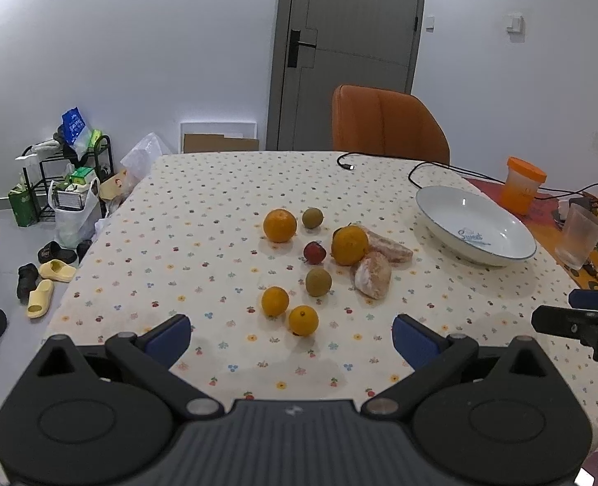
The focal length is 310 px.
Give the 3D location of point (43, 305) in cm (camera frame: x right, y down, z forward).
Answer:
(-115.1, 28.2, 100.9)

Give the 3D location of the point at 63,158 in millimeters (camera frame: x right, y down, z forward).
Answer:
(-1447, -525, 1425)

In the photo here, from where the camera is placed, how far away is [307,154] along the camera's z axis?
64.5cm

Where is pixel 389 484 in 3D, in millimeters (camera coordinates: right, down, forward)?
(15, 40, 37)

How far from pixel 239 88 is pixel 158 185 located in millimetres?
1383

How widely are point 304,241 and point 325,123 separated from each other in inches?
62.70

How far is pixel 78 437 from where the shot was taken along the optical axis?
39mm

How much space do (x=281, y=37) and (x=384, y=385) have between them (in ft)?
5.824

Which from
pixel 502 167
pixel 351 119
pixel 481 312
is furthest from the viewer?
pixel 502 167

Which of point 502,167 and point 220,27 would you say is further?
point 220,27

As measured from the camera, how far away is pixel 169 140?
167.1cm

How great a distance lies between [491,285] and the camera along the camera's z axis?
330mm

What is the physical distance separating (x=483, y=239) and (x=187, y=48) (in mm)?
1720

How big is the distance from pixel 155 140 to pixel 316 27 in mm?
1118

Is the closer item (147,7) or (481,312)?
(481,312)

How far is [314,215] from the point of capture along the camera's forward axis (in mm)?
386

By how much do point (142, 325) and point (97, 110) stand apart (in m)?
1.861

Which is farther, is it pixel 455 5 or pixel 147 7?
pixel 147 7

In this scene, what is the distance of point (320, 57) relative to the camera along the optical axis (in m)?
1.546

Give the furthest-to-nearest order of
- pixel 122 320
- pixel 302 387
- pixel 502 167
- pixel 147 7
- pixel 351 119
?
pixel 147 7 → pixel 502 167 → pixel 351 119 → pixel 122 320 → pixel 302 387

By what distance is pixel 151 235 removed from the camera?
345mm

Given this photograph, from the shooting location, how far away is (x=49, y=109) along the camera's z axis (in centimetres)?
134.1

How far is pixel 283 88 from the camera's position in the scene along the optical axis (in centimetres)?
162.4
